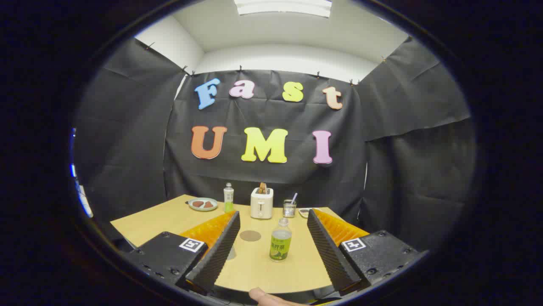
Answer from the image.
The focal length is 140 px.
Q1. Next: the toaster at pixel column 261, row 203 or the bottle at pixel column 280, row 240, which is closer to the camera? Answer in a sentence.
A1. I'd say the bottle.

Q2. Check whether the distance from the camera to the surface at column 259, row 159 is below 58 centimetres.
A2. No

Q3. Report the depth value at the surface at column 247, row 160. Tell me briefly.
A3. 100.7 centimetres from the camera.

Q4. Work out how far the surface at column 232, row 141 is from the camera's viewpoint. Tell me briefly.
A4. Maybe 101.7 centimetres.

Q5. Where along the depth axis is the surface at column 254, row 208, counting from the camera? Tell me briefly.
A5. Around 68.9 centimetres.

Q6. Is the surface at column 257, row 59 located more distant from the camera compared to the surface at column 364, row 222?
A6. Yes

